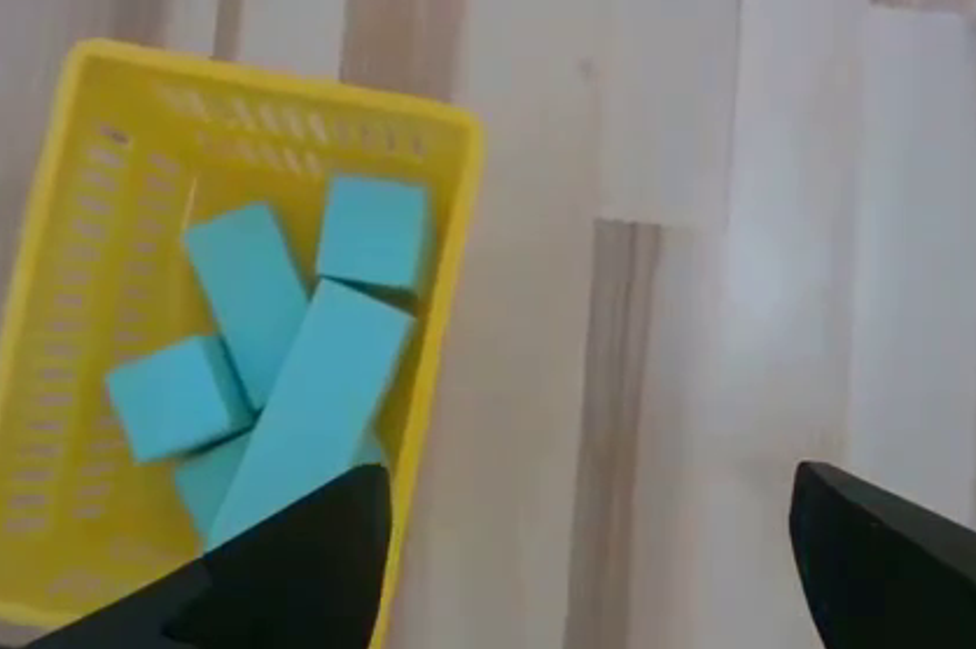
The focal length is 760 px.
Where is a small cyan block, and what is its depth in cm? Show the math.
Pixel: (176, 391)
Endpoints: (122, 421), (234, 376)
Size in pixels = √((234 − 122)² + (421 − 376)²) = 121 px
Actual size ≈ 3.4 cm
Distance = focal length × actual size ÷ size in pixels = 760 × 3.4 ÷ 121 = 21.4 cm
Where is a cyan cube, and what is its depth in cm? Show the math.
Pixel: (239, 246)
Endpoints: (217, 321), (302, 287)
Size in pixels = √((302 − 217)² + (321 − 287)²) = 92 px
Actual size ≈ 2.9 cm
Distance = focal length × actual size ÷ size in pixels = 760 × 2.9 ÷ 92 = 24.0 cm
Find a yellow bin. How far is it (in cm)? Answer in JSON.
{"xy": [192, 138], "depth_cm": 23.5}
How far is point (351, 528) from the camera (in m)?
0.09
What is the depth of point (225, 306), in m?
0.24
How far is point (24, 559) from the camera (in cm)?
20.7
